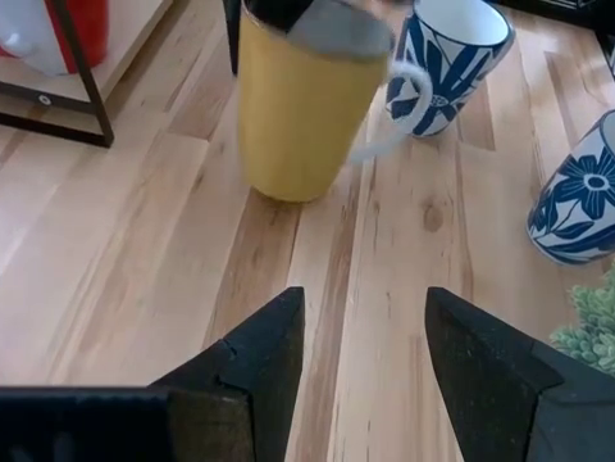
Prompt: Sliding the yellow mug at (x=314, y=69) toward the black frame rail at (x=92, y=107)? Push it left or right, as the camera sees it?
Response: Left

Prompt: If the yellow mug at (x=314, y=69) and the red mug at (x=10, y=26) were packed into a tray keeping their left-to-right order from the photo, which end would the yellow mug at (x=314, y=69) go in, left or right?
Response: Right

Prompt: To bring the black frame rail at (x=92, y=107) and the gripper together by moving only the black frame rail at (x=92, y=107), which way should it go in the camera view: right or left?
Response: Right

